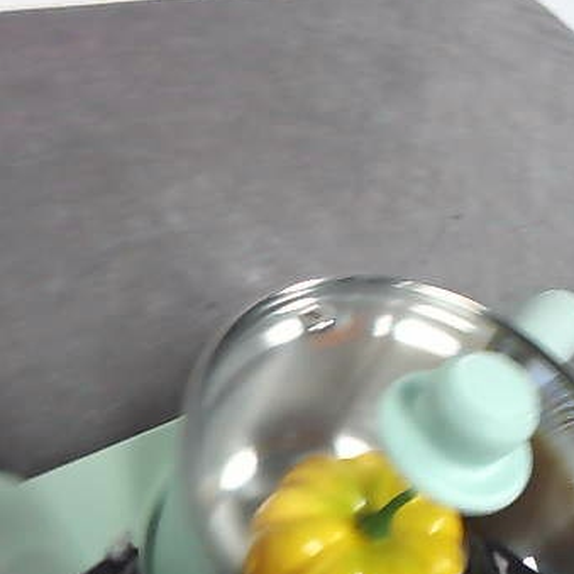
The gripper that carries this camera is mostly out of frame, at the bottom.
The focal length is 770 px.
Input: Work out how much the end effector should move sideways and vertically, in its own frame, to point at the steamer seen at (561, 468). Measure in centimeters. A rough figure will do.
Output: right 9 cm; down 6 cm
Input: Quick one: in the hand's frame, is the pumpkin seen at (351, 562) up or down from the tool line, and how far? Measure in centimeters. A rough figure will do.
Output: down 8 cm
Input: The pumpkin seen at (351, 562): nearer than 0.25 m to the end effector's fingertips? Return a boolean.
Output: true
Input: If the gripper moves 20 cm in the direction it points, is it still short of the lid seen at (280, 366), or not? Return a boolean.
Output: false
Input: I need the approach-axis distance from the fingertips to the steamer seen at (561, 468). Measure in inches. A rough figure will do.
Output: about 6 in
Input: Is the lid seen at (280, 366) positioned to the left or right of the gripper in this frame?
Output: left
